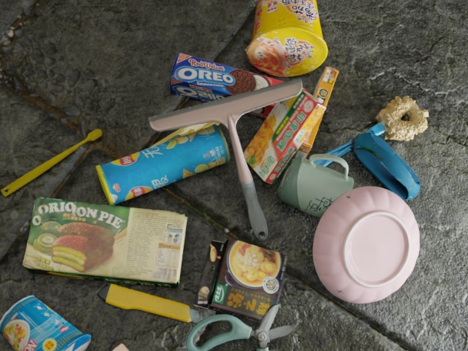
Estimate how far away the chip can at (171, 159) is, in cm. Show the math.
Edge pixels: (101, 184), (224, 137)
Actual span across the line of sight ≈ 21.7 cm
Span in pixels = √((224 − 101)² + (184 − 137)²) = 132 px
Focal length ≈ 680 px
Depth = focal length × actual span ÷ span in pixels = 680 × 21.7 ÷ 132 = 111.8 cm
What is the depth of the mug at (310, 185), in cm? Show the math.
Edge pixels: (278, 187), (354, 186)
Actual span across the line of sight ≈ 12.4 cm
Span in pixels = √((354 − 278)² + (187 − 186)²) = 76 px
Depth = focal length × actual span ÷ span in pixels = 680 × 12.4 ÷ 76 = 110.9 cm
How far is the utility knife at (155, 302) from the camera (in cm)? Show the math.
Edge pixels: (100, 291), (199, 319)
Actual span across the line of sight ≈ 16.3 cm
Span in pixels = √((199 − 100)² + (319 − 291)²) = 103 px
Depth = focal length × actual span ÷ span in pixels = 680 × 16.3 ÷ 103 = 107.6 cm
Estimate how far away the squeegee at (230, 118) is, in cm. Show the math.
Edge pixels: (261, 88), (261, 241)
Actual span across the line of sight ≈ 24.2 cm
Span in pixels = 241 − 88 = 153 px
Depth = focal length × actual span ÷ span in pixels = 680 × 24.2 ÷ 153 = 107.6 cm
